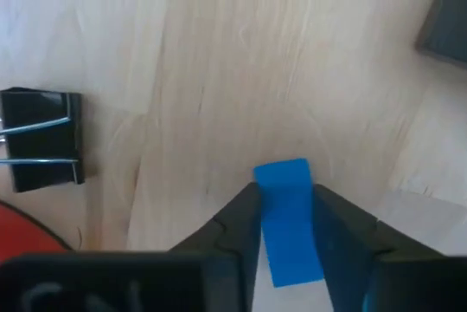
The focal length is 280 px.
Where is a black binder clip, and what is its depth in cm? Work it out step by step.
Location: (41, 138)
Edges: (34, 89), (34, 189)
Span in the image = 189 - 89 = 100 px
Physical span ≈ 3.4 cm
Depth = focal length · physical span / span in the image = 280 · 3.4 / 100 = 9.5 cm
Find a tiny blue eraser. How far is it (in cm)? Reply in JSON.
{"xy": [288, 217], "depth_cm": 10.1}
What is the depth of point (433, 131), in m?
0.101
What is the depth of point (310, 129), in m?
0.098
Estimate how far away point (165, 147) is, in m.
0.097
